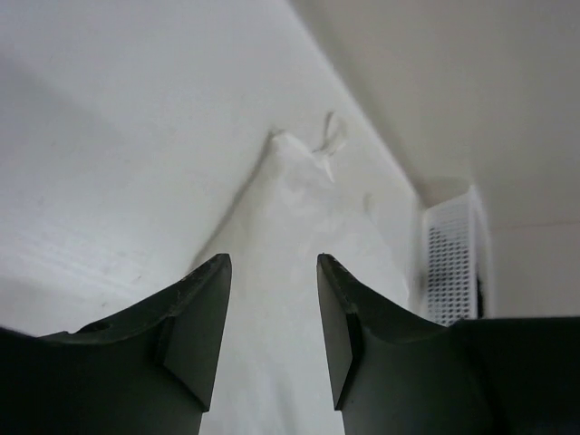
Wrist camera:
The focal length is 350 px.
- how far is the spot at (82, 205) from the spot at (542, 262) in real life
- ~94.7 cm
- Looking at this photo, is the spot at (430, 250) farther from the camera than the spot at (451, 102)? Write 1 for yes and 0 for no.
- 1
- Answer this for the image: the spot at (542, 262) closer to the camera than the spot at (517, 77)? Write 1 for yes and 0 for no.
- 0
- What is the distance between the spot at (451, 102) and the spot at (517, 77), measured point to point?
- ~9.2 cm
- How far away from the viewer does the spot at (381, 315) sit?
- ~8.1 cm
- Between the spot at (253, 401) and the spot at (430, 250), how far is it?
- ~56.5 cm
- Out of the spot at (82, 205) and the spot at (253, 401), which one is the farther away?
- the spot at (253, 401)
